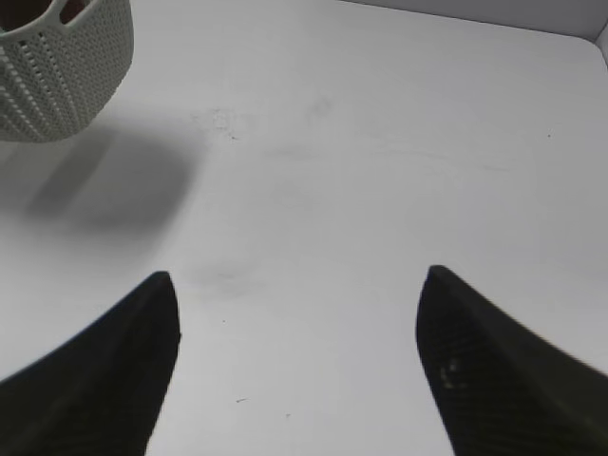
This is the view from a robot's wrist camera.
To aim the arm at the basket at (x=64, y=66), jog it 14 cm to the left and 3 cm up.
